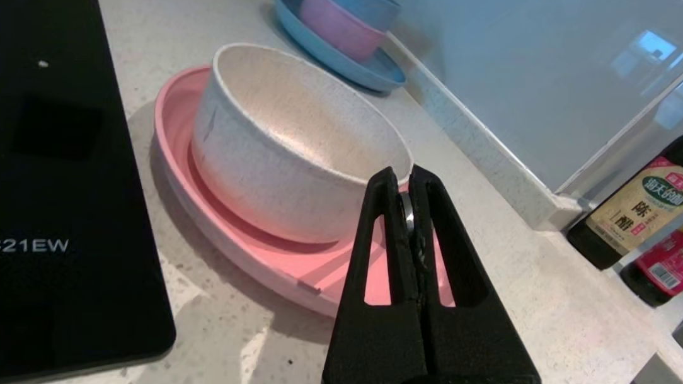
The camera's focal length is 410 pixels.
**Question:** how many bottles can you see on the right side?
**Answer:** There are two bottles on the right.

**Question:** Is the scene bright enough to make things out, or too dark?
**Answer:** bright enough

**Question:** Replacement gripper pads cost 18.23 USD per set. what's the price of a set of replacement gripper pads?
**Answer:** 18.23 USD

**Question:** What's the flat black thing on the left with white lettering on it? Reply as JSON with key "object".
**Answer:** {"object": "flat black glossy panel, looks like an induction cooktop"}

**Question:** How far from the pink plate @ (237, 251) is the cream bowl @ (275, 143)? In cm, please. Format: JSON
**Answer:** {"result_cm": 4.6}

